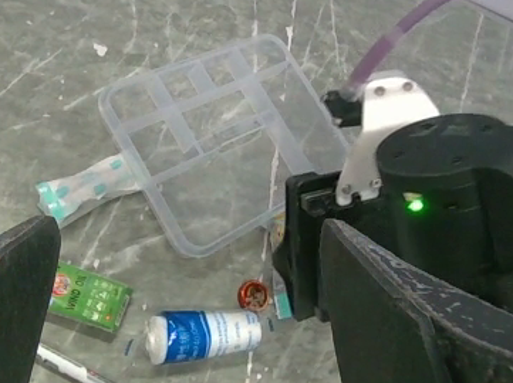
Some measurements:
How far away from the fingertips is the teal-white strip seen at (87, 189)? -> 284 millimeters
